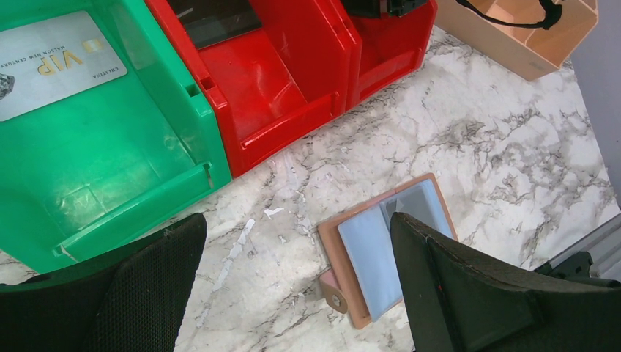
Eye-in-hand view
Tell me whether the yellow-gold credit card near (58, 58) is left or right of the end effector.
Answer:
left
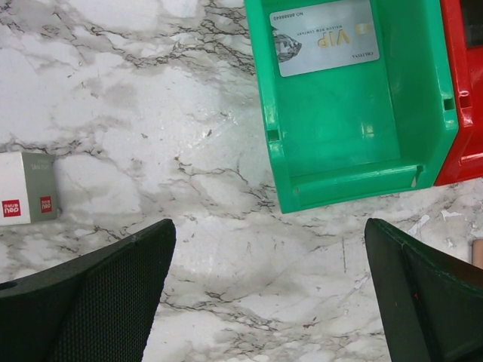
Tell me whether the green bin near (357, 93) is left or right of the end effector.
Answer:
right
